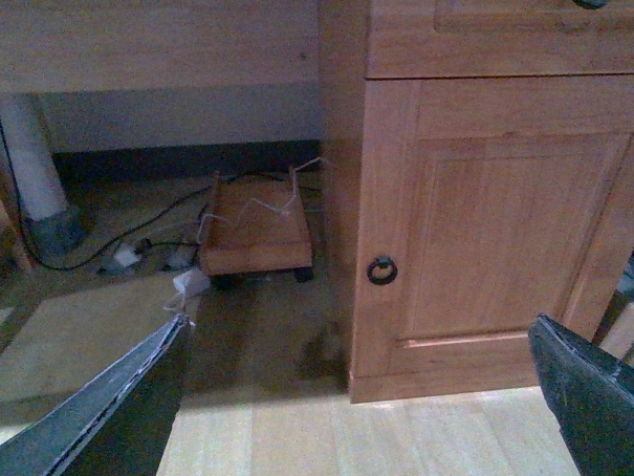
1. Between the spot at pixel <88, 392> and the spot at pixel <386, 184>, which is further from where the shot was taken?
the spot at pixel <386, 184>
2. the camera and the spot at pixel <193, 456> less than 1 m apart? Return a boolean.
true
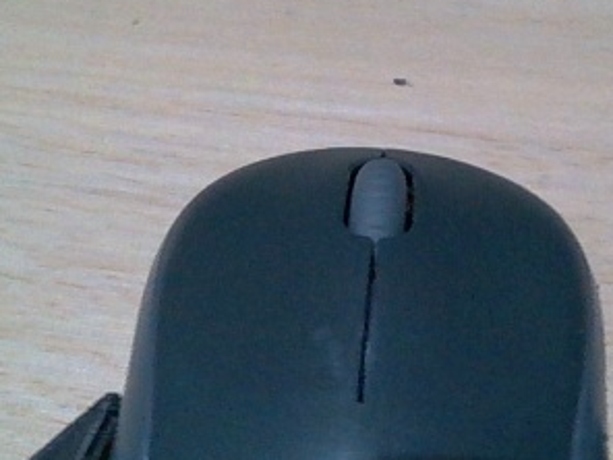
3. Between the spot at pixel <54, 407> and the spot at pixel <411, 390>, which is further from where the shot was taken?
the spot at pixel <54, 407>
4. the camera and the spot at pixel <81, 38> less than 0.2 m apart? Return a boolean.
true
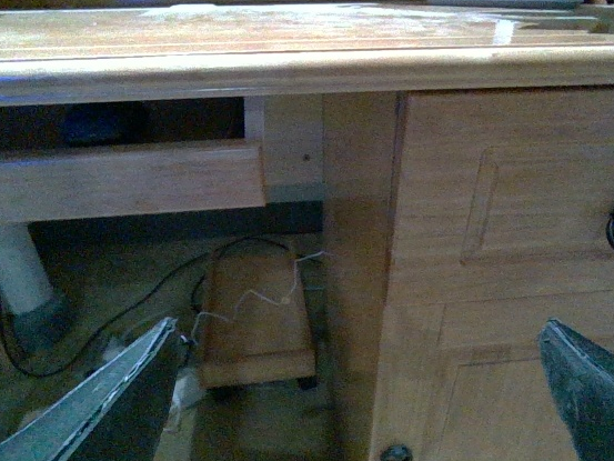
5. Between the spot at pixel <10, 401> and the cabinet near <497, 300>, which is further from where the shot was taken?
the spot at pixel <10, 401>
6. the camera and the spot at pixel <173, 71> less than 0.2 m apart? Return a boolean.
false
